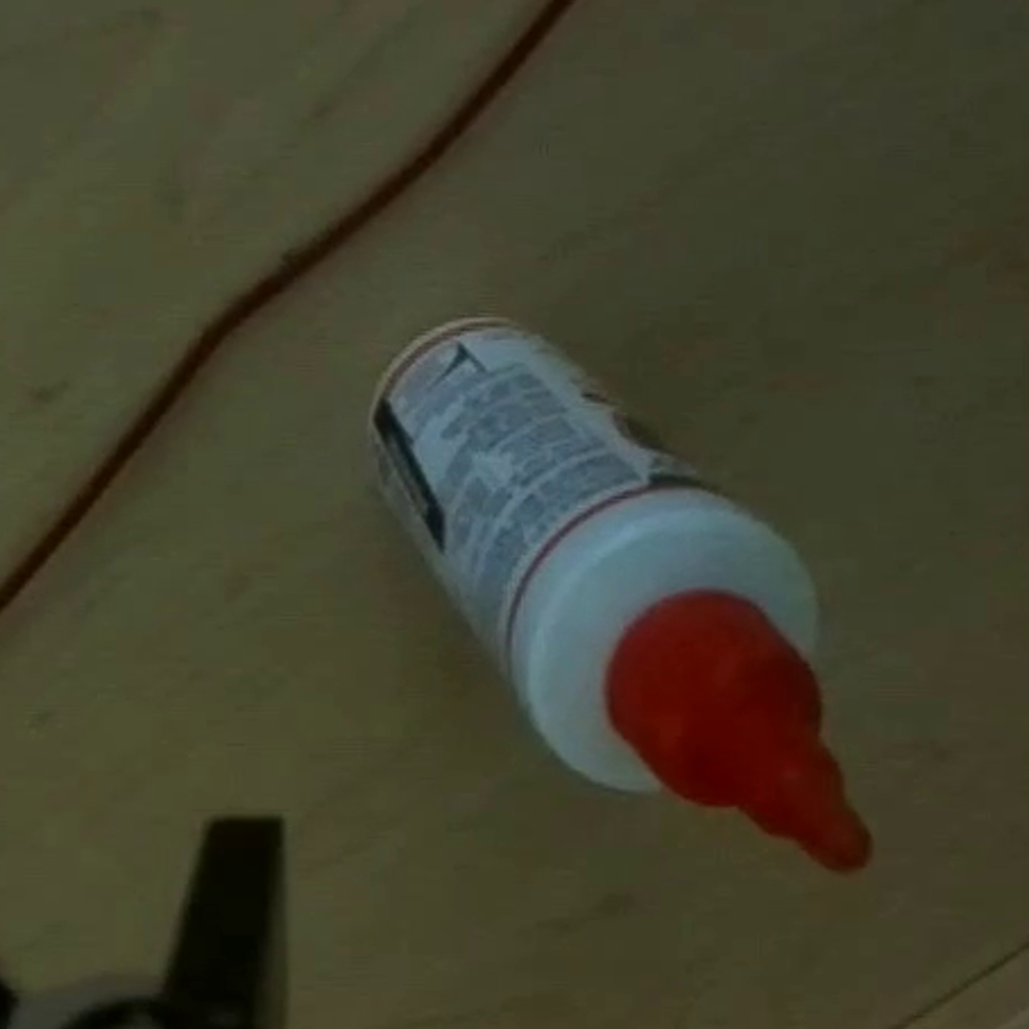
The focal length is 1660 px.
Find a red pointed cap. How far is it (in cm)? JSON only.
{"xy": [708, 681], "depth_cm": 19.5}
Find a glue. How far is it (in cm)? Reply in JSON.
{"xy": [628, 585], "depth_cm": 20.4}
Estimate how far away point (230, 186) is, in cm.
27.2
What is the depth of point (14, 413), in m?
0.280
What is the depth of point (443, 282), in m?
0.287
